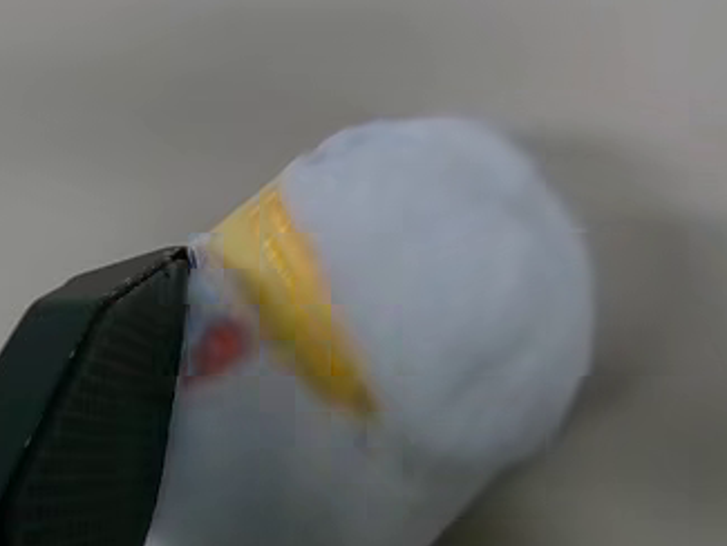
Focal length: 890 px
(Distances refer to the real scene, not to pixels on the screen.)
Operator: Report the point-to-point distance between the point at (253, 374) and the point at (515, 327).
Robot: 3.0 cm
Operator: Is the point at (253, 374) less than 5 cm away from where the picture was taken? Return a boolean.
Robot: false
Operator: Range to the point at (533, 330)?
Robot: 10.2 cm
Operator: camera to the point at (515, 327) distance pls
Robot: 10.1 cm
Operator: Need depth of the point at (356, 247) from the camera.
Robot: 10.1 cm
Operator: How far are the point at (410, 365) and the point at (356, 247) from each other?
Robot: 1.5 cm
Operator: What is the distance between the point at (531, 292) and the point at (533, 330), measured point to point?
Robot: 0.4 cm
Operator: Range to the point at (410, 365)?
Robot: 9.8 cm
